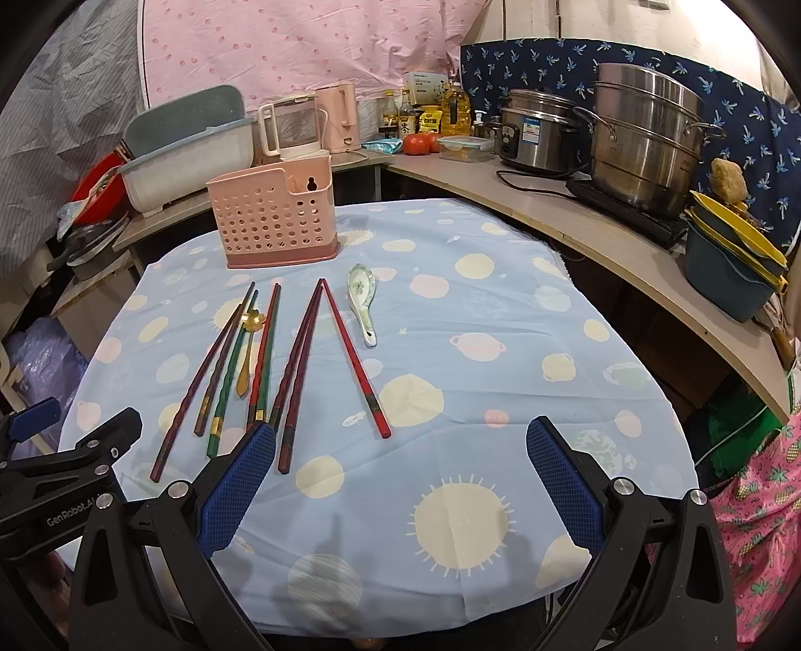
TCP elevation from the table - 9 centimeters
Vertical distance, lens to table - 21 centimeters
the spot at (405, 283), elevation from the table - 0 centimeters
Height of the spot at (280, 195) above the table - 10 centimeters
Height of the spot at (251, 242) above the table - 4 centimeters
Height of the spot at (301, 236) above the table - 4 centimeters
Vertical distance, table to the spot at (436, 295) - 0 centimeters
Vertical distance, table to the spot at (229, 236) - 5 centimeters
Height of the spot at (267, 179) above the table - 13 centimeters
